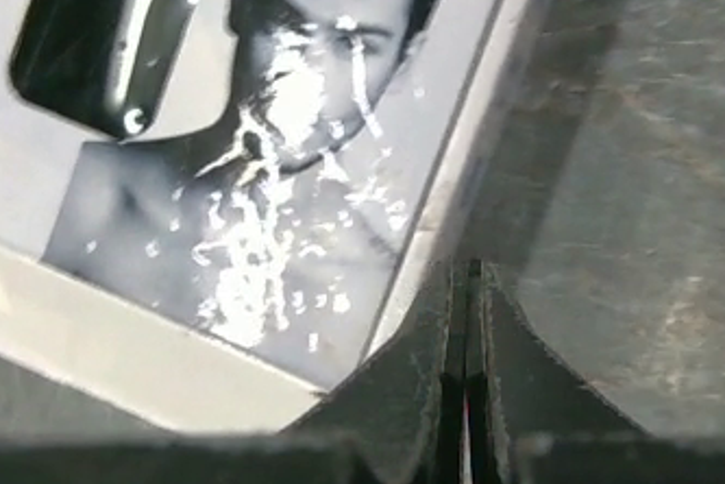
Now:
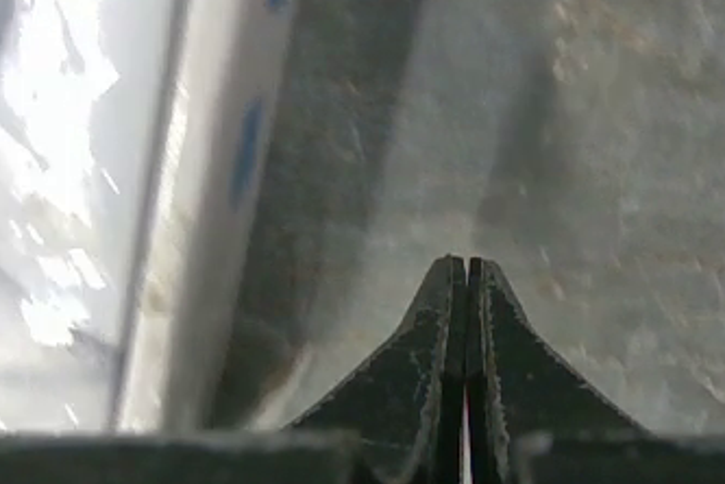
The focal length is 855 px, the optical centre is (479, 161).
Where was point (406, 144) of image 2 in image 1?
[554, 219]
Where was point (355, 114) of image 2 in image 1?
[526, 196]
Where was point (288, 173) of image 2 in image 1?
[480, 228]
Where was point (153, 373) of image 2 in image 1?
[414, 268]
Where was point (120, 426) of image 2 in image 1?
[390, 297]
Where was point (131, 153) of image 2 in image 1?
[431, 148]
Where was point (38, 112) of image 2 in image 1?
[393, 123]
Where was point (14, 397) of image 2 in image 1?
[342, 271]
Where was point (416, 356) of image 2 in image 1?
on the gripper
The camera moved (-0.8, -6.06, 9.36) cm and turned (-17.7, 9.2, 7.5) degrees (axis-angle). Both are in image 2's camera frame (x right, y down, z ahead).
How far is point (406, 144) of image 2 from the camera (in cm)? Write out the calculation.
In image 1: (554, 219)
Lens distortion: small
Without the rotation = (554, 219) rotated by (17.7, -9.2, -7.5) degrees = (405, -51)
Disparity in y = -51 − 144 = -195 px
Pixels from centre = -51 − 161 = -212 px
Depth = (focal length × move down − pixels from centre × move ahead) / disparity = (855 × (-6.06) − (-212) × 9.36) / (-195) = (-5181.3 − (-1984.32)) / (-195) = -3196.98 / (-195) = 16.4 cm
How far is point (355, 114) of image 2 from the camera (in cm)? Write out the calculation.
In image 1: (526, 196)
Lens distortion: small
Without the rotation = (526, 196) rotated by (17.7, -9.2, -7.5) degrees = (373, -72)
Disparity in y = -72 − 114 = -186 px
Pixels from centre = -72 − 161 = -233 px
Depth = (focal length × move down − pixels from centre × move ahead) / disparity = (855 × (-6.06) − (-233) × 9.36) / (-186) = (-5181.3 − (-2180.88)) / (-186) = -3000.42 / (-186) = 16.1 cm
